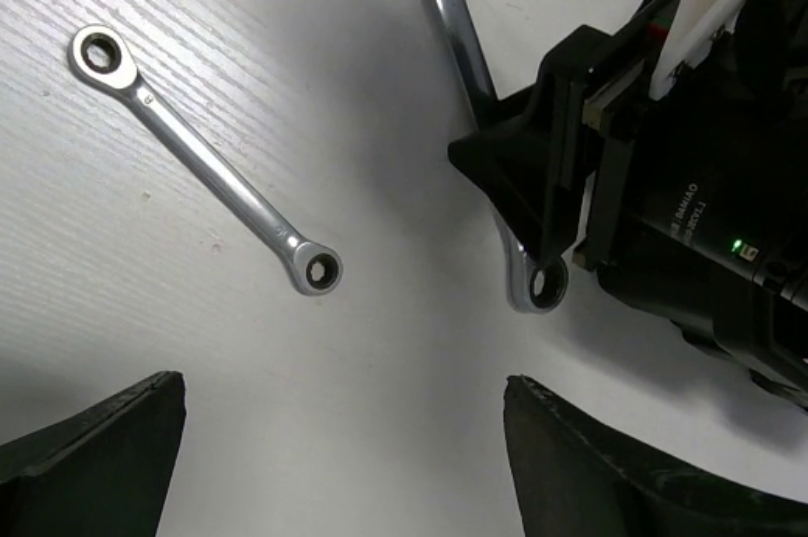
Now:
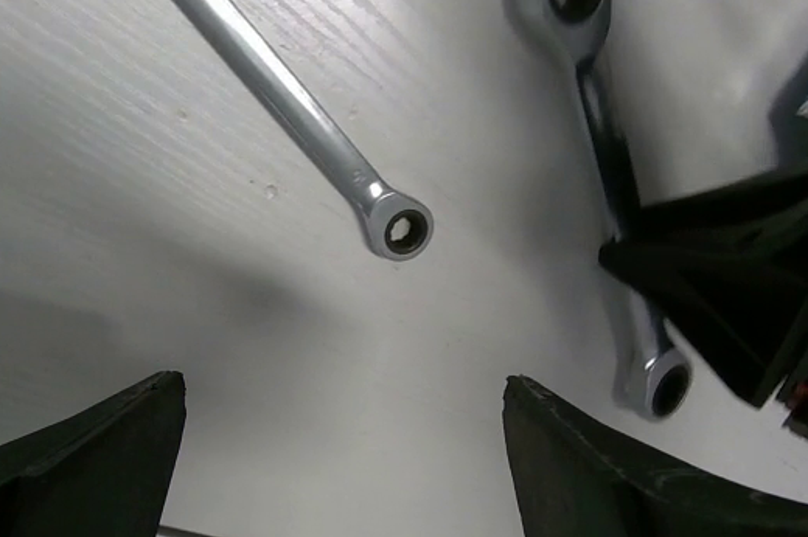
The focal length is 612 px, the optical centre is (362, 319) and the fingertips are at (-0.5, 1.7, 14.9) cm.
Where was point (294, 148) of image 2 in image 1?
[231, 216]
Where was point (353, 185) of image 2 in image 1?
[277, 238]
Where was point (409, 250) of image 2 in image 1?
[326, 286]
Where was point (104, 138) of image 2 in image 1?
[90, 217]
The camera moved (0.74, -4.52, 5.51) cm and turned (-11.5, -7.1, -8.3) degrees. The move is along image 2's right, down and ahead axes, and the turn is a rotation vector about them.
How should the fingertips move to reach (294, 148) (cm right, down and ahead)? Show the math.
Match in image 1: (231, 216)
Lens distortion: small
With the camera's turn undone = (231, 216) rotated by (11.5, 7.1, 8.3) degrees = (329, 73)
Disparity in y = 73 - 148 = -75 px
Pixels from centre = 73 - 319 = -246 px
Depth = (focal length × move down - pixels from centre × move ahead) / disparity = (612 × (-4.52) - (-246) × 5.51) / (-75) = (-2766.24 - (-1355.46)) / (-75) = -1410.78 / (-75) = 18.8 cm
Right of the camera = (x - centre x) × depth / focal length = (294 - 362) × 18.8 / 612 = -2.1 cm
Down from the camera = (y - centre y) × depth / focal length = (148 - 319) × 18.8 / 612 = -5.3 cm
From the fingertips = (right, down, depth) - fingertips = (-2.1, -5.3, 18.8) - (-0.5, 1.7, 14.9) = (-1.6, -7.0, 3.9) cm
Between the fingers? no
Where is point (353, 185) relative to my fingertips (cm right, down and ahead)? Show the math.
Match in image 1: (277, 238)
Lens distortion: small
With the camera's turn undone = (277, 238) rotated by (11.5, 7.1, 8.3) degrees = (373, 103)
Disparity in y = 103 - 185 = -82 px
Pixels from centre = 103 - 319 = -216 px
Depth = (focal length × move down - pixels from centre × move ahead) / disparity = (612 × (-4.52) - (-216) × 5.51) / (-82) = (-2766.24 - (-1190.16)) / (-82) = -1576.08 / (-82) = 19.2 cm
Right of the camera = (x - centre x) × depth / focal length = (353 - 362) × 19.2 / 612 = -0.3 cm
Down from the camera = (y - centre y) × depth / focal length = (185 - 319) × 19.2 / 612 = -4.2 cm
From the fingertips = (right, down, depth) - fingertips = (-0.3, -4.2, 19.2) - (-0.5, 1.7, 14.9) = (0.2, -5.9, 4.3) cm
Between the fingers? no
